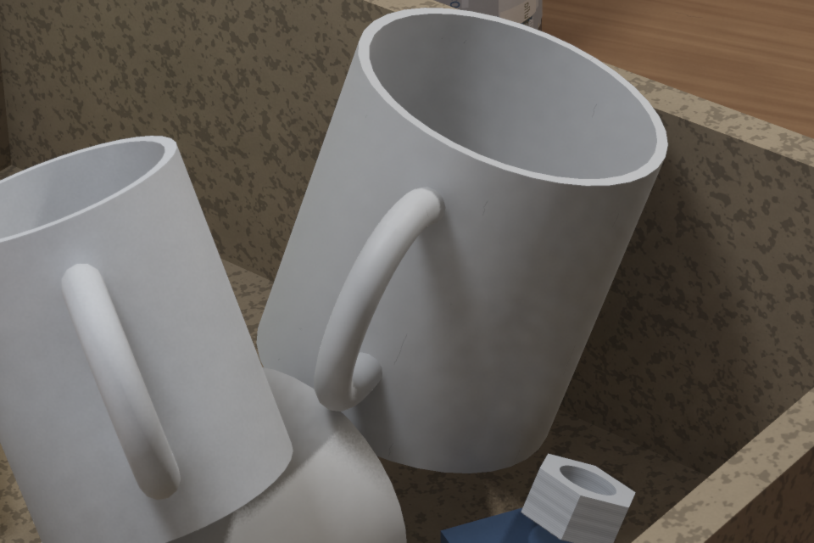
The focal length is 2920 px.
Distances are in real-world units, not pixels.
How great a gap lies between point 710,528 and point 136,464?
0.426 ft

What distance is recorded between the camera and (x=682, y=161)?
81.4cm

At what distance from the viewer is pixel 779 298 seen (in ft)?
2.668

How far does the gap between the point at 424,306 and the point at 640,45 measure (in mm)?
350

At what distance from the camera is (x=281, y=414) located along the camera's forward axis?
764mm

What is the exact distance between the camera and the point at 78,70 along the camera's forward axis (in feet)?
3.184

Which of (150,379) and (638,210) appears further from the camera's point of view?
(638,210)

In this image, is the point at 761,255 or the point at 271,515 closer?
the point at 271,515

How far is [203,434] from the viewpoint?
27.33 inches

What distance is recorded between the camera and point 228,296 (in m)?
0.708

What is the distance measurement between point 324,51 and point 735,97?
222 millimetres

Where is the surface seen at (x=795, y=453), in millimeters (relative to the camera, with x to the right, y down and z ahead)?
(90, 42, 677)

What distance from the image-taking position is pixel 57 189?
735 millimetres

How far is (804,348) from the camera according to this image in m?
0.816

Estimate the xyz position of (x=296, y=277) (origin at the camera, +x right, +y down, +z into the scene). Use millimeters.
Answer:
(-30, 1, 791)

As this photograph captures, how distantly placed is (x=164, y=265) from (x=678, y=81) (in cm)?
41.7

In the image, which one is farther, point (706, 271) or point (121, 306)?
point (706, 271)
